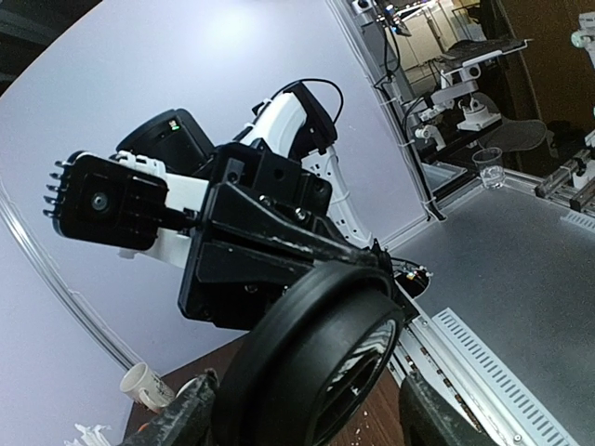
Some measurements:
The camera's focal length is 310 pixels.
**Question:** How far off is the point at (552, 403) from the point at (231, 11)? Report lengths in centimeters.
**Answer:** I'd say 92.6 cm.

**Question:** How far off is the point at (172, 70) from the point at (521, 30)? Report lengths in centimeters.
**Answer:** I'd say 294.4 cm.

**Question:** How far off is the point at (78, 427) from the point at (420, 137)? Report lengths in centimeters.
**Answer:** I'd say 135.8 cm.

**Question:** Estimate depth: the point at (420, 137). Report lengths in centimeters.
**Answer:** 116.2 cm, roughly.

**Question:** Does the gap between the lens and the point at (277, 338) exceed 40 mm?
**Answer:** yep

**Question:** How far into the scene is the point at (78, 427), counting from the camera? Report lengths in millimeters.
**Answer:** 344 mm, roughly.

